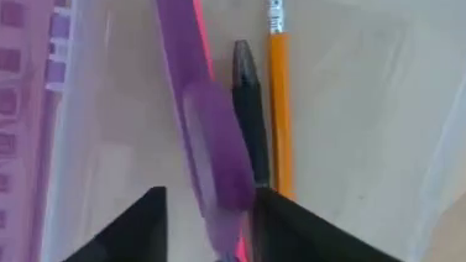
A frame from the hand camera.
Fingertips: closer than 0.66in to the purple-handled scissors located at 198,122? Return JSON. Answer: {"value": false}
